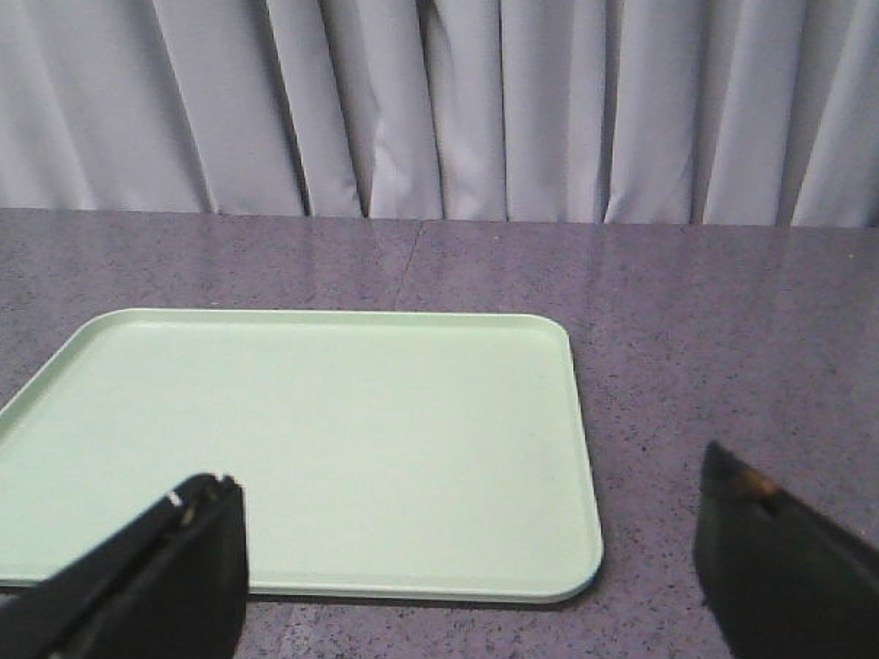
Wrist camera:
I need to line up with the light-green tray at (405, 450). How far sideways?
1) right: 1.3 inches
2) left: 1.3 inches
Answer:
2
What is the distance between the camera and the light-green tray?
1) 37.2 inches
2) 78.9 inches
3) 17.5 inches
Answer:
3
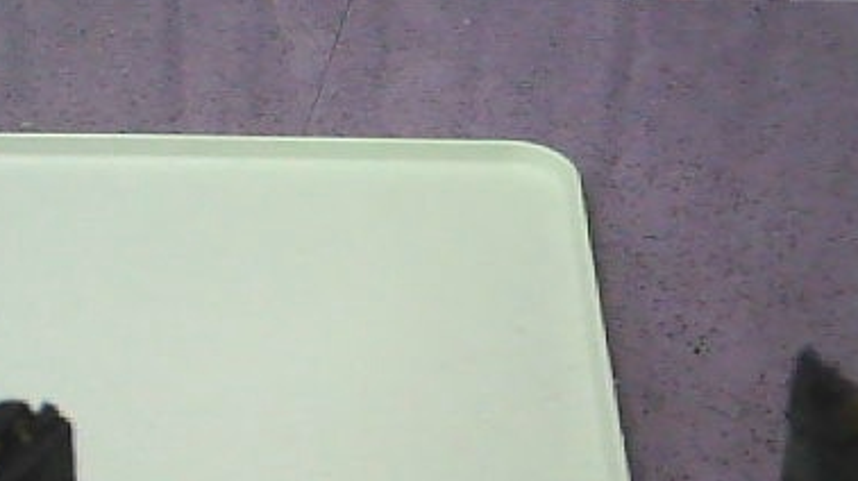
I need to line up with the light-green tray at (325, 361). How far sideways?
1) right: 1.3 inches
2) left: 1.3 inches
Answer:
2
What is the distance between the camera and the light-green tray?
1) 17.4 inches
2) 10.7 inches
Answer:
1
